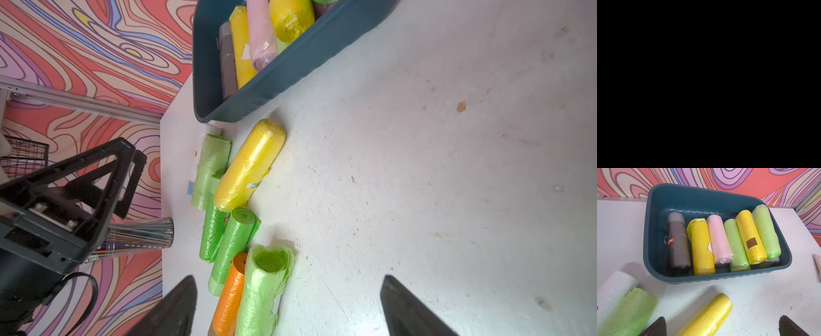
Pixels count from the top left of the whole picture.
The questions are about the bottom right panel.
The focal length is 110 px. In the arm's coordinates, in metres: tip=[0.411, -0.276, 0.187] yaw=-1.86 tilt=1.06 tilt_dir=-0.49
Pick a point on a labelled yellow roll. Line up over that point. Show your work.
Labelled yellow roll: at (750, 238)
Spot straight below the gripper: (698, 329)
Offset right in the picture: about 0.102 m
Offset up in the picture: about 0.180 m
Picture right, in the arm's axes = (cos(yaw), sin(yaw)) = (cos(-1.86), sin(-1.86)) = (-0.285, -0.958)
Picture up, in the arm's axes = (-sin(yaw), cos(yaw)) = (0.958, -0.285)
Move = offset right * picture right + offset up * picture up = 0.102 * (-0.285, -0.958) + 0.180 * (0.958, -0.285) = (0.143, -0.149) m
New position = tip + move = (0.411, -0.276) + (0.143, -0.149) = (0.554, -0.425) m
Distance to move = sqrt(0.143^2 + (-0.149)^2) = 0.207 m
Lined up to begin with (within 0.02 m)? 0.207 >= 0.02, so no
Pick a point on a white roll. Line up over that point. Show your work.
White roll: at (597, 300)
Spot straight below the gripper: (698, 329)
Offset right in the picture: about -0.158 m
Offset up in the picture: about 0.036 m
Picture right, in the arm's axes = (cos(yaw), sin(yaw)) = (cos(-1.86), sin(-1.86)) = (-0.285, -0.958)
Picture up, in the arm's axes = (-sin(yaw), cos(yaw)) = (0.958, -0.285)
Move = offset right * picture right + offset up * picture up = -0.158 * (-0.285, -0.958) + 0.036 * (0.958, -0.285) = (0.080, 0.141) m
New position = tip + move = (0.411, -0.276) + (0.080, 0.141) = (0.491, -0.135) m
Distance to move = sqrt(0.080^2 + 0.141^2) = 0.162 m
Lined up to begin with (within 0.02 m)? 0.162 >= 0.02, so no
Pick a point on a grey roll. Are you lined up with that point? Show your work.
Grey roll: at (678, 243)
Spot straight below the gripper: (698, 329)
Offset right in the picture: about -0.060 m
Offset up in the picture: about 0.160 m
Picture right, in the arm's axes = (cos(yaw), sin(yaw)) = (cos(-1.86), sin(-1.86)) = (-0.285, -0.958)
Picture up, in the arm's axes = (-sin(yaw), cos(yaw)) = (0.958, -0.285)
Move = offset right * picture right + offset up * picture up = -0.060 * (-0.285, -0.958) + 0.160 * (0.958, -0.285) = (0.170, 0.012) m
New position = tip + move = (0.411, -0.276) + (0.170, 0.012) = (0.581, -0.264) m
Distance to move = sqrt(0.170^2 + 0.012^2) = 0.170 m
Lined up (within 0.02 m)? 0.170 >= 0.02, so no
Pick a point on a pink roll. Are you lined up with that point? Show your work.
Pink roll: at (718, 238)
Spot straight below the gripper: (698, 329)
Offset right in the picture: about 0.032 m
Offset up in the picture: about 0.188 m
Picture right, in the arm's axes = (cos(yaw), sin(yaw)) = (cos(-1.86), sin(-1.86)) = (-0.285, -0.958)
Picture up, in the arm's axes = (-sin(yaw), cos(yaw)) = (0.958, -0.285)
Move = offset right * picture right + offset up * picture up = 0.032 * (-0.285, -0.958) + 0.188 * (0.958, -0.285) = (0.171, -0.084) m
New position = tip + move = (0.411, -0.276) + (0.171, -0.084) = (0.582, -0.360) m
Distance to move = sqrt(0.171^2 + (-0.084)^2) = 0.191 m
Lined up (within 0.02 m)? 0.191 >= 0.02, so no
